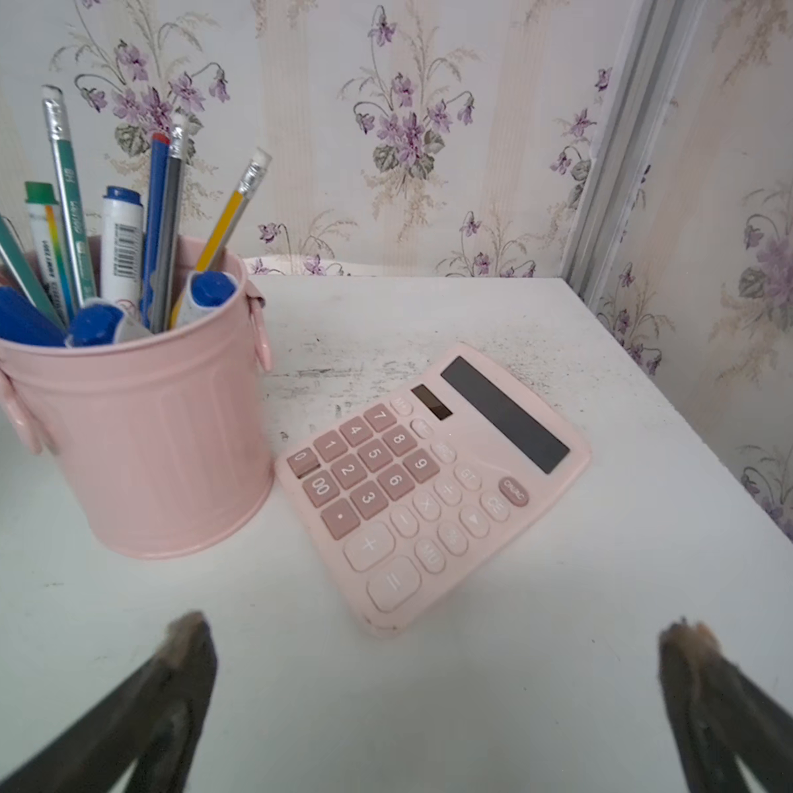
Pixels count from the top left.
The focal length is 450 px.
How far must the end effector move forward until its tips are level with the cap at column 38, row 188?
The approach-axis offset between the TCP and the cap at column 38, row 188 is 13.9 centimetres.
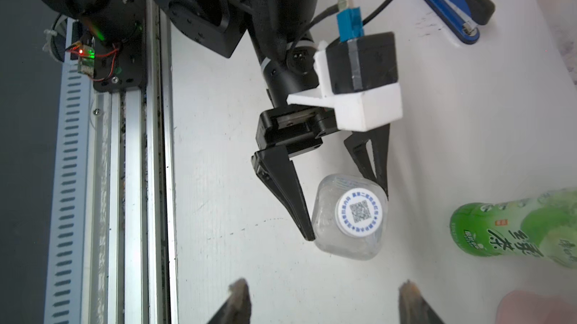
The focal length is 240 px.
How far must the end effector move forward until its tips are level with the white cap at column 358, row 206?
The approach-axis offset between the TCP and the white cap at column 358, row 206 is 6.3 centimetres.
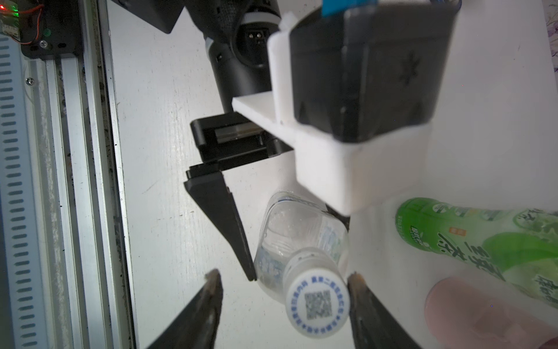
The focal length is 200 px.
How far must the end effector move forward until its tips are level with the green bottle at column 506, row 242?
The approach-axis offset between the TCP and the green bottle at column 506, row 242 is 5.6 centimetres.
